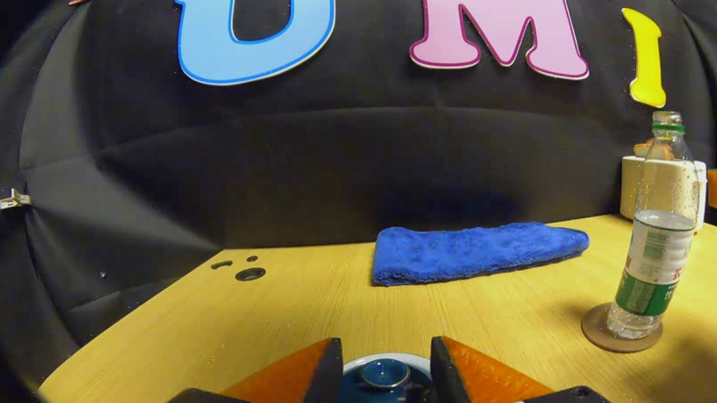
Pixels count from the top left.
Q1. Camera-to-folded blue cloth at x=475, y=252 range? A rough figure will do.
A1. approximately 390 mm

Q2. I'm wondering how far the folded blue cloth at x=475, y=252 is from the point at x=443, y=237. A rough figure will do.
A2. approximately 81 mm

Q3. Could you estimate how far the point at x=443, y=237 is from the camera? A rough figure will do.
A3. approximately 463 mm

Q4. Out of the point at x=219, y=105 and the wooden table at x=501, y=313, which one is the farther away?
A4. the point at x=219, y=105

